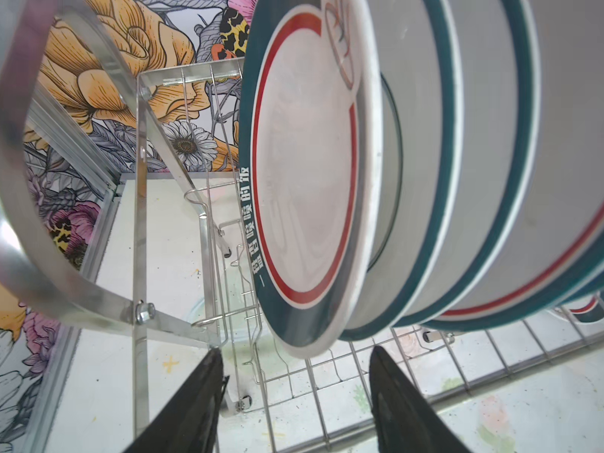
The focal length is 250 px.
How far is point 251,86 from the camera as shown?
0.611ft

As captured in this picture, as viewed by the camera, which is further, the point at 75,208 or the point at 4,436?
the point at 75,208

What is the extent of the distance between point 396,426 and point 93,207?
67.0 cm

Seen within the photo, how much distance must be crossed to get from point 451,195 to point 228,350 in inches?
16.95

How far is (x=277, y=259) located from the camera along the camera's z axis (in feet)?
0.600

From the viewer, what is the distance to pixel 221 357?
0.301ft

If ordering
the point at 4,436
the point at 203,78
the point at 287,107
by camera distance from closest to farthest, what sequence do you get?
the point at 287,107
the point at 203,78
the point at 4,436

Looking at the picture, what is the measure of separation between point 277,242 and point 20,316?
0.476 metres

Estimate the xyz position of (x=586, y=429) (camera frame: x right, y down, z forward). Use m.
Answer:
(0.428, 0.285, 0.403)

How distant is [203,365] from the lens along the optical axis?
3.22 inches

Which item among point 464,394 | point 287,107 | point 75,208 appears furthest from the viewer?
point 75,208

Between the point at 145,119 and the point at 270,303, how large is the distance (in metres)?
0.163

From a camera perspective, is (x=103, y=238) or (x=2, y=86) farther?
(x=103, y=238)

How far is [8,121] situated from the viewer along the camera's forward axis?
0.075 m

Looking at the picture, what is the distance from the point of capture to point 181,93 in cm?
41.7

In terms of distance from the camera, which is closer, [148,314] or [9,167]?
[9,167]

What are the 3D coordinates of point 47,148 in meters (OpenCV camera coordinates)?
(-0.442, -0.126, 0.431)

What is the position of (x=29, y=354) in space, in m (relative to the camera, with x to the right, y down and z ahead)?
(-0.431, 0.189, 0.402)

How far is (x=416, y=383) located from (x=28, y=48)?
517 mm

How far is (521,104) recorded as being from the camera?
68 mm

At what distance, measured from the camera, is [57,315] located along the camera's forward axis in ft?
0.303

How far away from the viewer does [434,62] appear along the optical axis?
0.066m

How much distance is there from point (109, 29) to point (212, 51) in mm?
133
